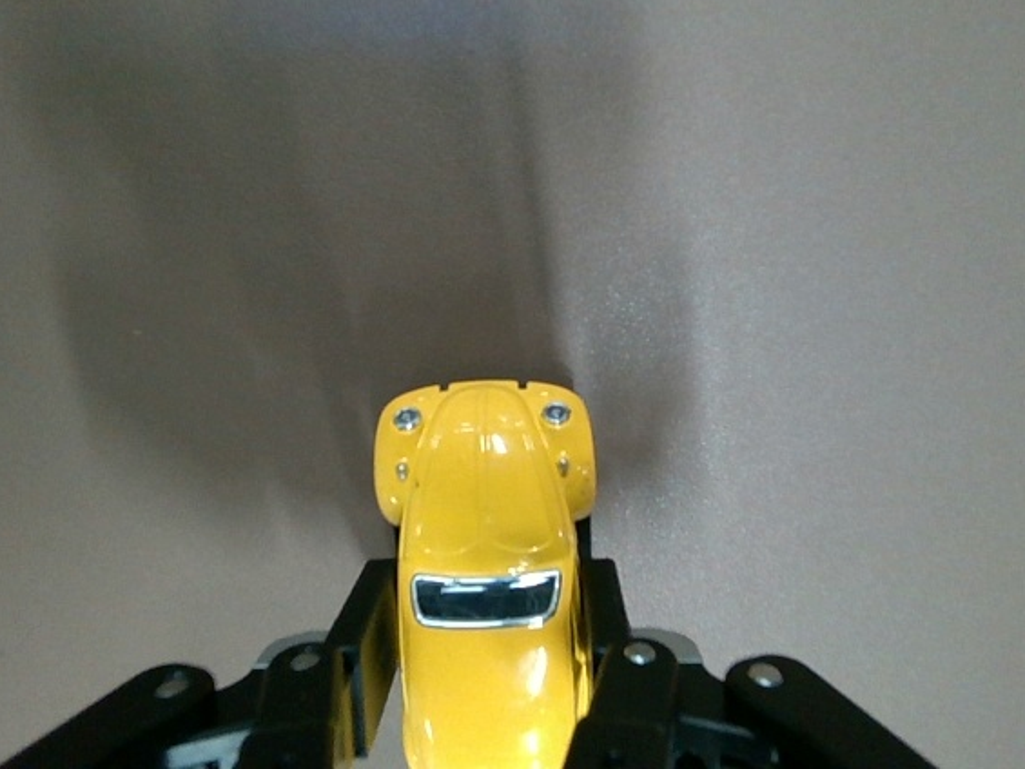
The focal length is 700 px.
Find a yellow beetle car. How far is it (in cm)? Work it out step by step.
Location: (483, 468)
Opposite edges: (398, 574), (577, 574)
Span in pixels = 577 - 398 = 179 px
Real span ≈ 3.3 cm
Distance = focal length × real span / span in pixels = 700 × 3.3 / 179 = 12.9 cm
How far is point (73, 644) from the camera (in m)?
0.166
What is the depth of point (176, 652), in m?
0.168
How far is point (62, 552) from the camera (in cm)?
16.1
